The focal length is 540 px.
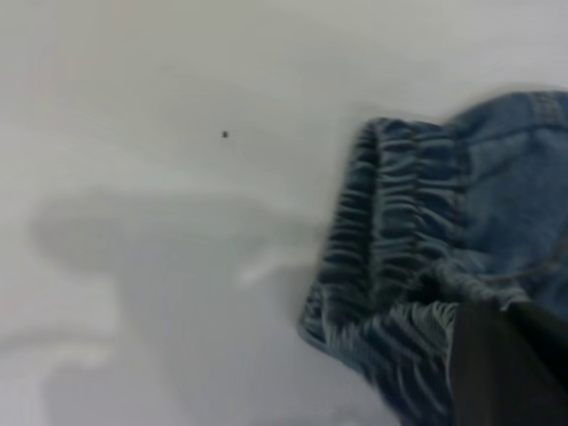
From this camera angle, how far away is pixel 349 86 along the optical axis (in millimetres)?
376

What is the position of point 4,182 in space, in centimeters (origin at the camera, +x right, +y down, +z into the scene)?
(-15.7, -2.1, 30.3)

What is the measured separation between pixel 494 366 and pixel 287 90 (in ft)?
0.954

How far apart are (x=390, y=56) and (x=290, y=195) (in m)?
0.133

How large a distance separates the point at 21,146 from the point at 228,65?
0.440 feet

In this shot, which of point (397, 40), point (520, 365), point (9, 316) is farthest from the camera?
point (397, 40)

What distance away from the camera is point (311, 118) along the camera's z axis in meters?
0.361

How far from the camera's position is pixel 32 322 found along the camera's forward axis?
0.948 ft

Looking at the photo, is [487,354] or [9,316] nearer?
[487,354]

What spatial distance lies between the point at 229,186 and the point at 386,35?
16.7cm

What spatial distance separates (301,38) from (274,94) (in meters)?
0.050

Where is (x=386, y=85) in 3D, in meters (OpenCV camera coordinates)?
(0.068, -0.094, 0.383)

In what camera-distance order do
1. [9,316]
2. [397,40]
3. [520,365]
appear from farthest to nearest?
[397,40], [9,316], [520,365]

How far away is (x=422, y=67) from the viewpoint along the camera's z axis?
15.57 inches

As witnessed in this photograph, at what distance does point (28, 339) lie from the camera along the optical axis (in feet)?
0.940

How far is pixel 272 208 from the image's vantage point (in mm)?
339

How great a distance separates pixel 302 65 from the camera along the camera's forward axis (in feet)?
1.219

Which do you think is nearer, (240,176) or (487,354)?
(487,354)

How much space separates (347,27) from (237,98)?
10.3cm

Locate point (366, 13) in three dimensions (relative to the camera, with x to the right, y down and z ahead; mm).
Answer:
(56, -150, 398)

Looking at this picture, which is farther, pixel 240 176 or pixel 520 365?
pixel 240 176

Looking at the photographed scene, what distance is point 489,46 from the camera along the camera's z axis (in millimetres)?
417

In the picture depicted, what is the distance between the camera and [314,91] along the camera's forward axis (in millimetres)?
368
